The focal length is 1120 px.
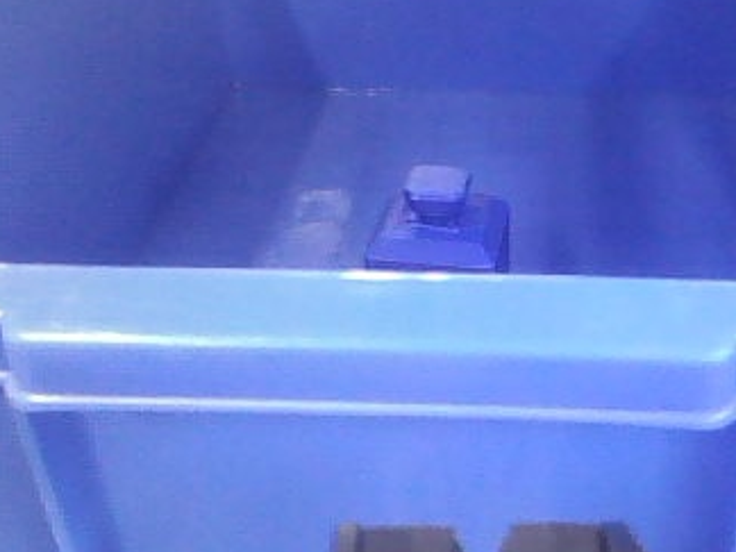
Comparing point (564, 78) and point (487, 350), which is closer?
point (487, 350)

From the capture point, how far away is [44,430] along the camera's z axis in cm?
21.5

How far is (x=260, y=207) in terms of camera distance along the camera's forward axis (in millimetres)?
553

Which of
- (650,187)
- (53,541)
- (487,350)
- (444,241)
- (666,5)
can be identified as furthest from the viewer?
(666,5)

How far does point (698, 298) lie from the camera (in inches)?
7.59

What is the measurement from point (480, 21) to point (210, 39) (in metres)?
0.149

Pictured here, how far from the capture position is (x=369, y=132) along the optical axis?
0.619 m

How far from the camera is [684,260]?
1.612 feet

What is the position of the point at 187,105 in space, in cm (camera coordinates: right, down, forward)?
(-9.1, -8.7, 58.7)

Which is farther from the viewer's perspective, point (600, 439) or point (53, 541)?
point (53, 541)

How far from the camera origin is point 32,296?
0.204 meters

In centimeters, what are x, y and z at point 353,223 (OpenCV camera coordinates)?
(-0.7, -2.5, 53.4)

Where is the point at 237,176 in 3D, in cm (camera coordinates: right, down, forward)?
(-6.6, -5.1, 58.2)

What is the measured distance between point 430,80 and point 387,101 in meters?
0.029

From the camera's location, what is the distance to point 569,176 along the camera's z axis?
1.846ft

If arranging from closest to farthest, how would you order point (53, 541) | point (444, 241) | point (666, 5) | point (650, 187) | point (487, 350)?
point (487, 350) → point (53, 541) → point (444, 241) → point (650, 187) → point (666, 5)

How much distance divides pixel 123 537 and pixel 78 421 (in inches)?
1.30

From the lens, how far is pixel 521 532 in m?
0.106

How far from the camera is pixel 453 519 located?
0.730 feet

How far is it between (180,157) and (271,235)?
0.077m

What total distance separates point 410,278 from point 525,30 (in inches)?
18.16

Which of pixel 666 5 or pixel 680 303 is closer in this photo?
pixel 680 303

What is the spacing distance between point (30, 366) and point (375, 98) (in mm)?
473
